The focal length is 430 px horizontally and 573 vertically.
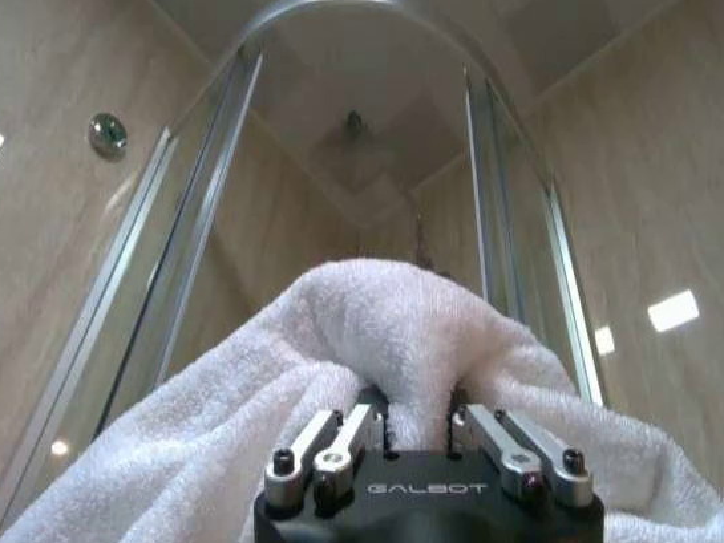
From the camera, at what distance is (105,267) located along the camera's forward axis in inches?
42.20

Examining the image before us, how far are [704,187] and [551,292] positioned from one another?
1.328ft

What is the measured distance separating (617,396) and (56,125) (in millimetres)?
1457

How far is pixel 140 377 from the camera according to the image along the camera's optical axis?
2.045 feet

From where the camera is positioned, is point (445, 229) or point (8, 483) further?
point (445, 229)

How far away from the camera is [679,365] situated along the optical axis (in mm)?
874

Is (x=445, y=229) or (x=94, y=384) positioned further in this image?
(x=445, y=229)

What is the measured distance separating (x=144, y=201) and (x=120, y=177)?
0.269 ft

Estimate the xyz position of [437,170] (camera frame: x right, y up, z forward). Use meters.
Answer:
(0.293, 0.293, 1.632)

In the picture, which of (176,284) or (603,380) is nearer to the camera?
(176,284)

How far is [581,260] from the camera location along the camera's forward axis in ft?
3.683

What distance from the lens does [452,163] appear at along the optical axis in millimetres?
1594

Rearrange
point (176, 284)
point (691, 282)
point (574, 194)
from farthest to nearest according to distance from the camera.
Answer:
point (574, 194) > point (691, 282) > point (176, 284)

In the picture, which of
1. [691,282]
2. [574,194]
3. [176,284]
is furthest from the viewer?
[574,194]

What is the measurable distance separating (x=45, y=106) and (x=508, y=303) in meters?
1.184

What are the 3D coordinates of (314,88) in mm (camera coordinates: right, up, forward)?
(-161, 471, 1469)

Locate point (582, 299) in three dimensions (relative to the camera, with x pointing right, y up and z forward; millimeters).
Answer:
(569, -53, 1069)

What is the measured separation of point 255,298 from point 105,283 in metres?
0.430

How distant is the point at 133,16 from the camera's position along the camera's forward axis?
1.427m

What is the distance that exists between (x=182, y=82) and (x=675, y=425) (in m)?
1.567

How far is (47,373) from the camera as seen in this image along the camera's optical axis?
0.952 meters

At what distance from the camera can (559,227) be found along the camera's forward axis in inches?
45.77

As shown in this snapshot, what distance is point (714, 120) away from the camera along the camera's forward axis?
1012 mm
